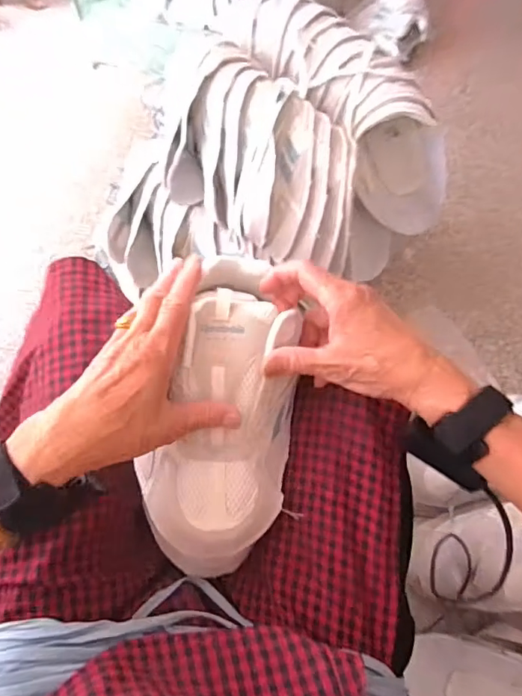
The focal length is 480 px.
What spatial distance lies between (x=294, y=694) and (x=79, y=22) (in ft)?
5.37

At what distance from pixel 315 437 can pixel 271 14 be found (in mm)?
699

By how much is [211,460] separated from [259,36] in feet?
2.35

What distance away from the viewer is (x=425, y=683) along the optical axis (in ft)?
2.11

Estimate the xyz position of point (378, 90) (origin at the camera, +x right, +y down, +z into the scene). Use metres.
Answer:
(0.171, -0.375, 0.779)

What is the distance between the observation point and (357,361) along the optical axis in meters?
0.35

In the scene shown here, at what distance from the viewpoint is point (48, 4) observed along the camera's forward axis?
1.40 metres

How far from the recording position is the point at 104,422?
0.978 feet

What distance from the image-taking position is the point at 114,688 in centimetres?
25.4

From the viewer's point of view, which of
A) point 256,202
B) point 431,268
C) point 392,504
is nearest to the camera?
point 392,504

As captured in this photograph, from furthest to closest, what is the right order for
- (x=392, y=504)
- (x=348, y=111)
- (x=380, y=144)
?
(x=380, y=144) → (x=348, y=111) → (x=392, y=504)

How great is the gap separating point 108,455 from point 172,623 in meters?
0.15

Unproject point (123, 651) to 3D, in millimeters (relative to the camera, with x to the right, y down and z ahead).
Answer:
(-91, 201, 291)

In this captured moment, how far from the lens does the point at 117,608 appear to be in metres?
0.35

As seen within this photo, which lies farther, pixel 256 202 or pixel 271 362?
pixel 256 202

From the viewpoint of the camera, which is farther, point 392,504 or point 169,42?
point 169,42

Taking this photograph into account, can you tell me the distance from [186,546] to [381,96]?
0.71m

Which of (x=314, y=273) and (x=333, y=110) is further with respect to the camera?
(x=333, y=110)

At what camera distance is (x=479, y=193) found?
1.21 metres

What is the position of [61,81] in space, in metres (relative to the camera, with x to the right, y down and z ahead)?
(-0.521, -0.682, 1.298)

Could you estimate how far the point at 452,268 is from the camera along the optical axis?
1.08 meters

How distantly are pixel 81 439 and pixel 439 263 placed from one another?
0.96 metres

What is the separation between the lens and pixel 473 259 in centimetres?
112.4
